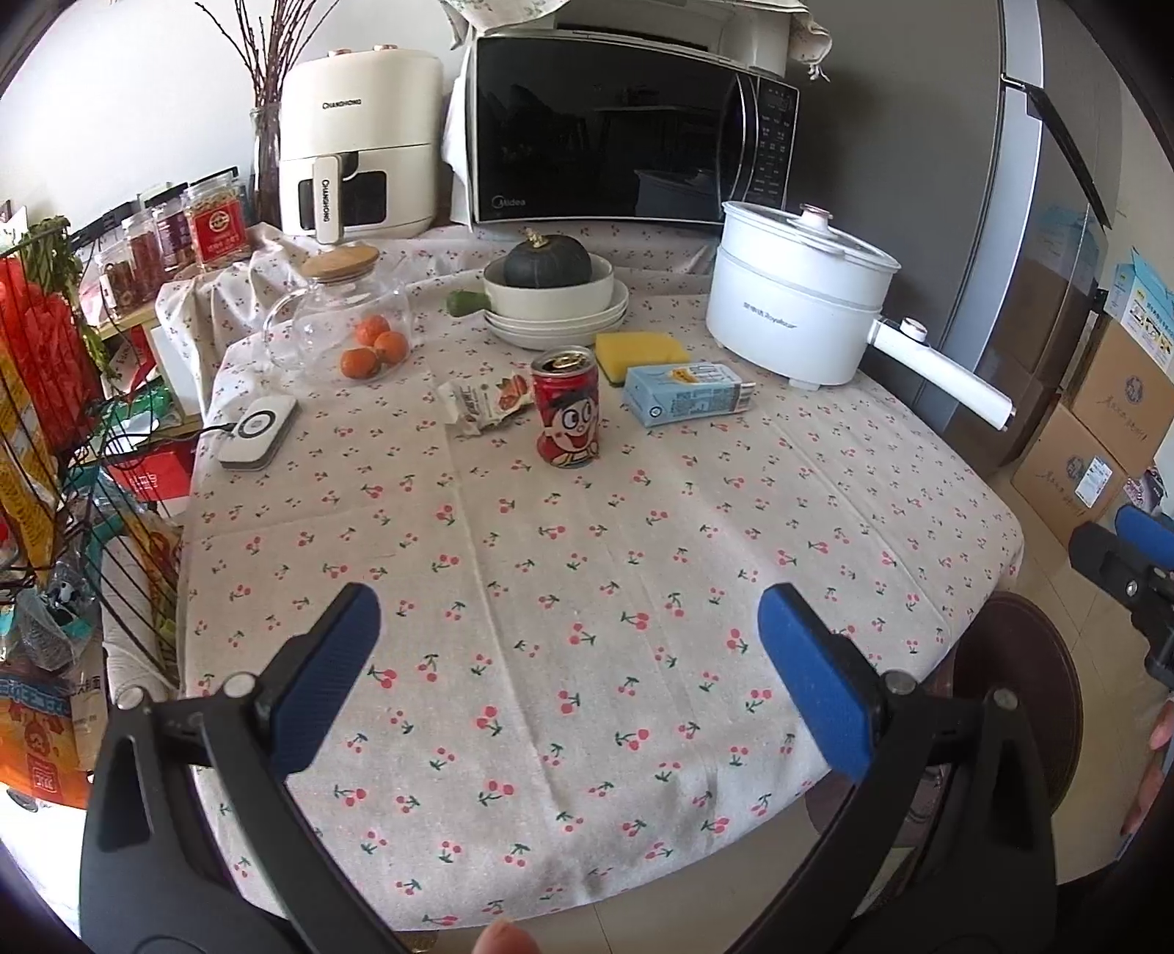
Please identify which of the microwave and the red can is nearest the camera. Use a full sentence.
Of the microwave and the red can, the one in front from the camera's view is the red can.

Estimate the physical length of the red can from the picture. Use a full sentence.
Based on the photo, the length of the red can is estimated at 9.2 cm.

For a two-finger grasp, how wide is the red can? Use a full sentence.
A gripper closing on the red can needs an opening of about 4.5 cm.

